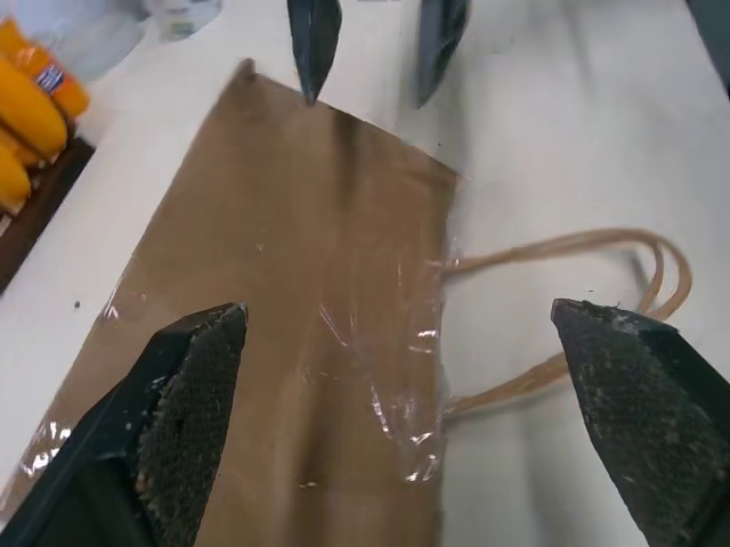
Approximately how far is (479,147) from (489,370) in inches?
5.39

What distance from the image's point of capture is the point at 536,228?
21.6cm

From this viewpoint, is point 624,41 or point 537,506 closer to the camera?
point 537,506

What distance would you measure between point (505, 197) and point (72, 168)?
446 millimetres

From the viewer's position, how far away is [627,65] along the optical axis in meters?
0.254

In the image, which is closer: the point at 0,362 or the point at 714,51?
the point at 714,51

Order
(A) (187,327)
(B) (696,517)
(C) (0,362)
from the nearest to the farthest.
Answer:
(B) (696,517) < (A) (187,327) < (C) (0,362)

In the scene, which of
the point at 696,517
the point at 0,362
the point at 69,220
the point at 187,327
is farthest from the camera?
the point at 69,220

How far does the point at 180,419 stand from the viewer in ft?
0.219

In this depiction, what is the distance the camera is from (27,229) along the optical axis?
1.371ft

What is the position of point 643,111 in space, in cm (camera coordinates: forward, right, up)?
(23.2, 14.5, 8.6)

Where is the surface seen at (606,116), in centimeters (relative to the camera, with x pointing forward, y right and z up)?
(24.0, 12.9, 8.5)

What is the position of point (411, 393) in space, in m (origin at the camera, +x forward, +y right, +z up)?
(0.191, 0.019, -0.050)

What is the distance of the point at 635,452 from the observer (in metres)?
0.072

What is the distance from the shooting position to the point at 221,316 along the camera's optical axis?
0.090 metres

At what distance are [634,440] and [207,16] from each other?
66.5 centimetres

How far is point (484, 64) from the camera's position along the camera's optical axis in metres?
0.302

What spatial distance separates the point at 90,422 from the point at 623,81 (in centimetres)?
29.1

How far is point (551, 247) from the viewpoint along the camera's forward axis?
8.15 inches

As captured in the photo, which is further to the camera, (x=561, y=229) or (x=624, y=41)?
(x=624, y=41)

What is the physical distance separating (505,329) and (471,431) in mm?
46

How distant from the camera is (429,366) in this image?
0.195 m

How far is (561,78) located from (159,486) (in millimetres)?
294
